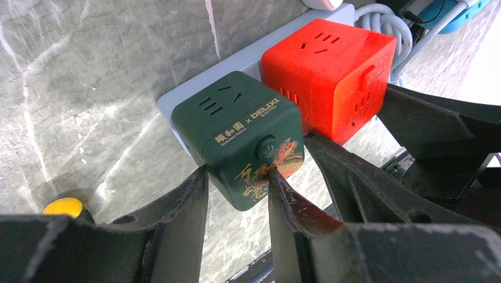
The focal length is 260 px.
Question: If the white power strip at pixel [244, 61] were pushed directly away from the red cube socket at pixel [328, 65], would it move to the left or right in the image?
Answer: left

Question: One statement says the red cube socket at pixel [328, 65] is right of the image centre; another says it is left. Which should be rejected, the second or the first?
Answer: the second

